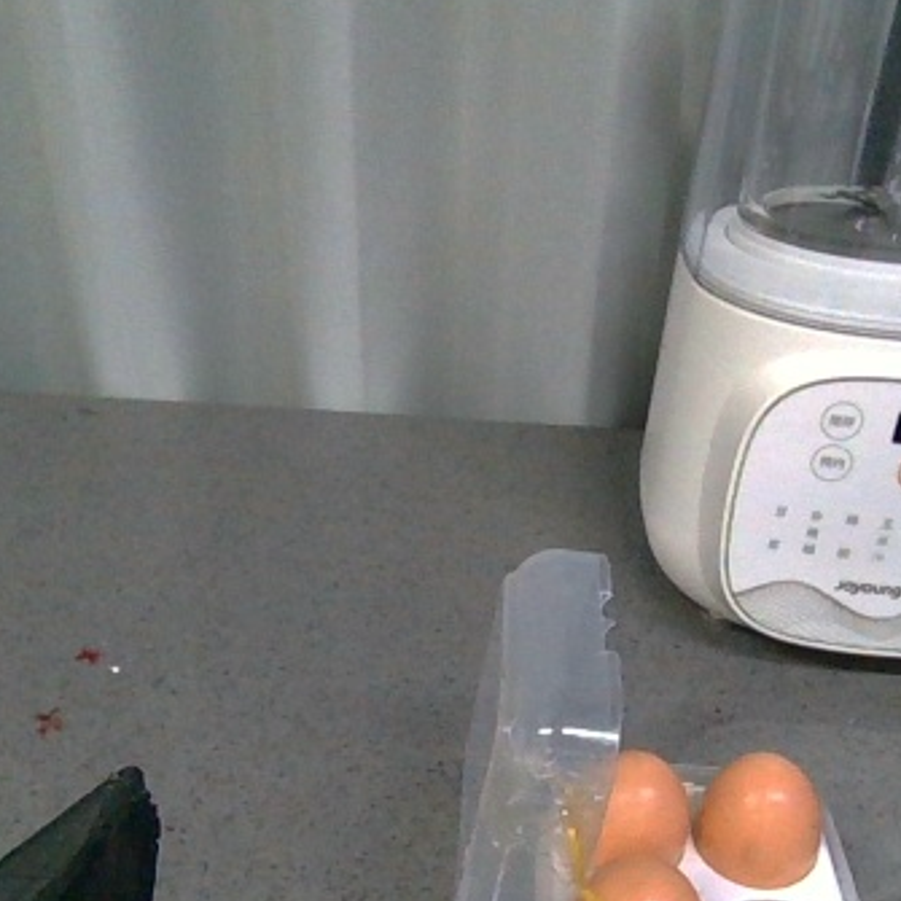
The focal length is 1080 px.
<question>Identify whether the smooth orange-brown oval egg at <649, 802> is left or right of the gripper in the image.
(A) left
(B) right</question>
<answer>B</answer>
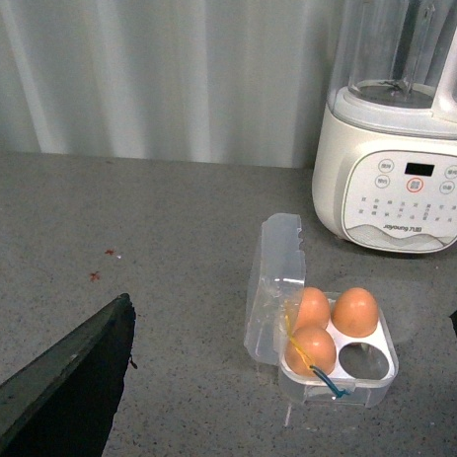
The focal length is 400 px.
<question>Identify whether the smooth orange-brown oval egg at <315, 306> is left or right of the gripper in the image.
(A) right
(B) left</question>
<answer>A</answer>
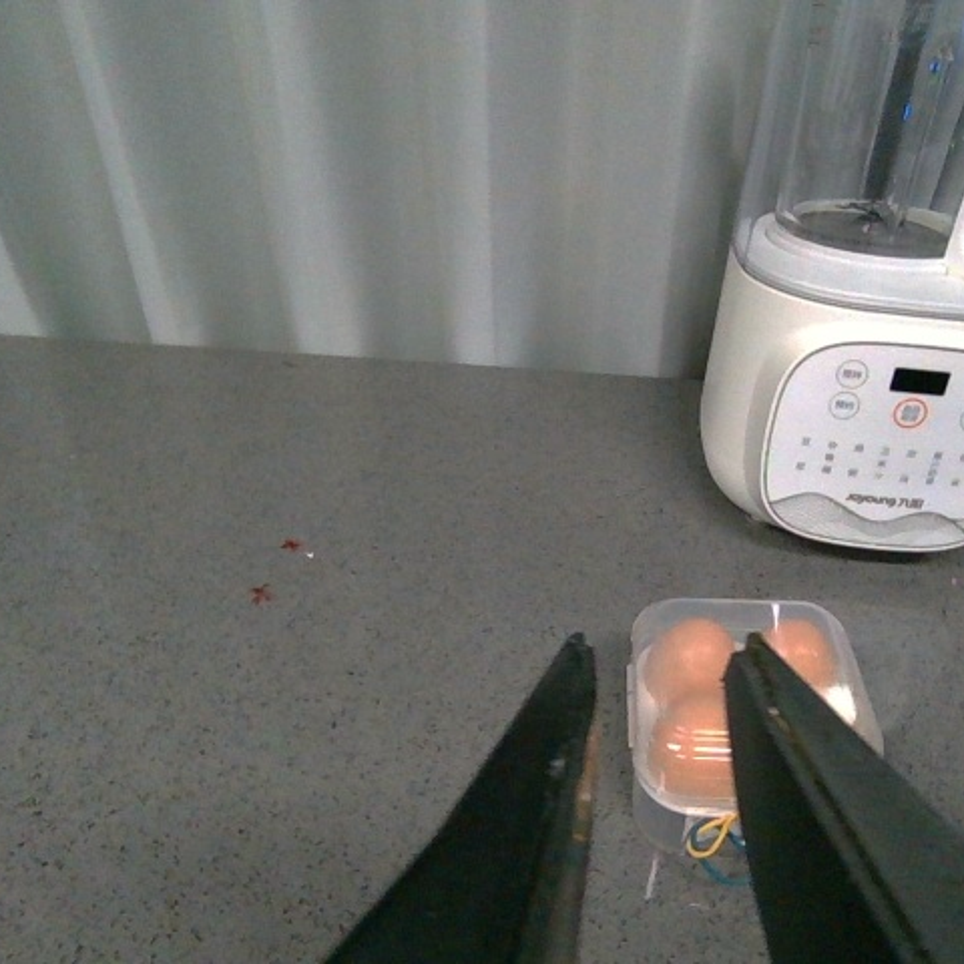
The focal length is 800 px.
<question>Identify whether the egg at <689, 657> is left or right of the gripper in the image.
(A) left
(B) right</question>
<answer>B</answer>
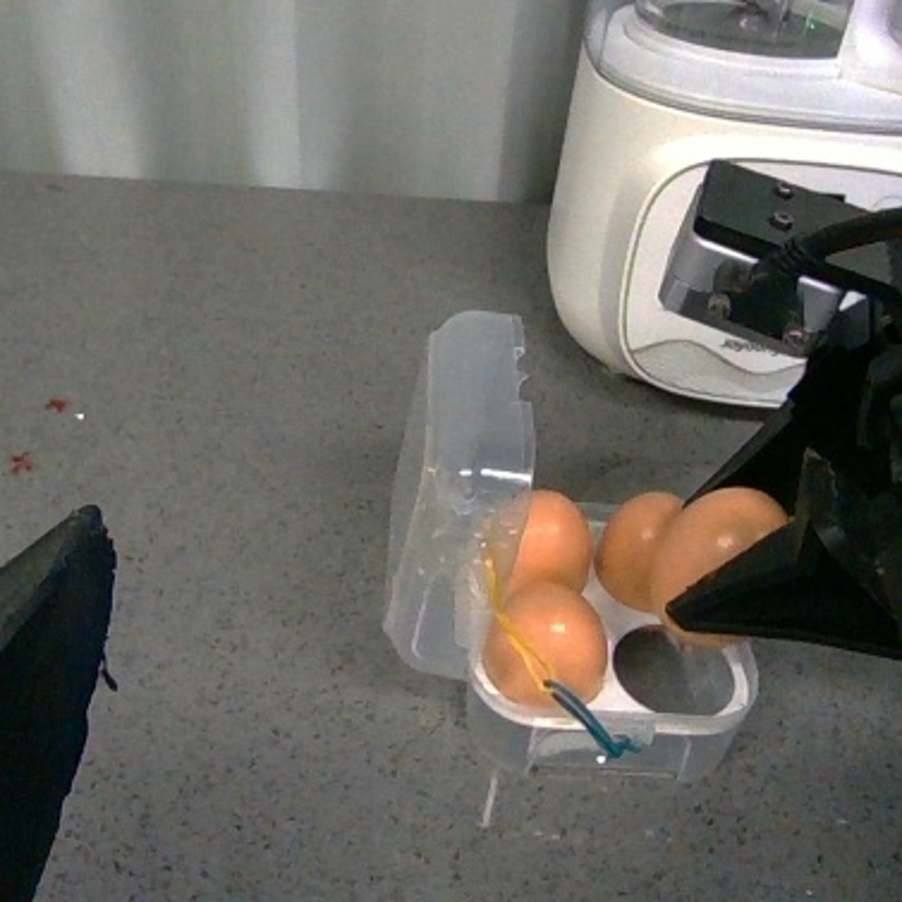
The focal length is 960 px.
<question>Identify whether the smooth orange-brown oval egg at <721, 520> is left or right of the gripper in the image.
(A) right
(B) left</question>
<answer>A</answer>
